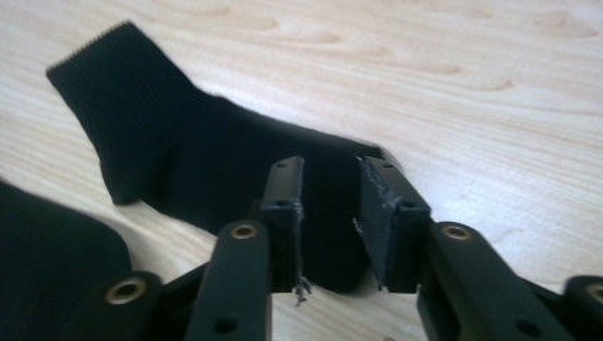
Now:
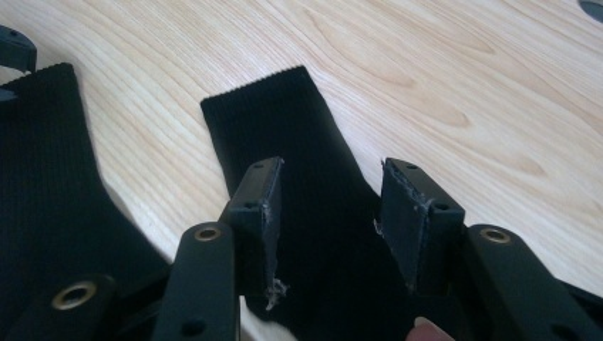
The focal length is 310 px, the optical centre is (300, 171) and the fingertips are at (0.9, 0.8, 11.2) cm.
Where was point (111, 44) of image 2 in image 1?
out of view
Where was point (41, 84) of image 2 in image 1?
out of view
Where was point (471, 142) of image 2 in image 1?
[280, 35]
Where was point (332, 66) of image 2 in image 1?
[158, 17]
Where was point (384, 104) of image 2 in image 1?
[207, 30]
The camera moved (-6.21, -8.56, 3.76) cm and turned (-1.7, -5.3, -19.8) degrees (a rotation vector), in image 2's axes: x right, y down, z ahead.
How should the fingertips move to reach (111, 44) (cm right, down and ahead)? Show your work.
Same point in image 1: out of view, so can't triangulate
Depth by eye ≈ 21.6 cm
Right of the camera = (x - centre x) × depth / focal length = (111 - 300) × 21.6 / 310 = -13.2 cm
Down from the camera = (y - centre y) × depth / focal length = (44 - 171) × 21.6 / 310 = -8.8 cm
Offset = (right, down, depth) - fingertips = (-13.2, -8.8, 21.6) - (0.9, 0.8, 11.2) = (-14.1, -9.6, 10.4) cm
Between the fingers? no
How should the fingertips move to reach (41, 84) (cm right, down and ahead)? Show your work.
Same point in image 1: out of view, so can't triangulate
Depth by eye ≈ 19.6 cm
Right of the camera ≈ -16.5 cm
Down from the camera ≈ -5.6 cm
Offset = (right, down, depth) - fingertips = (-16.5, -5.6, 19.6) - (0.9, 0.8, 11.2) = (-17.4, -6.4, 8.4) cm
Between the fingers? no
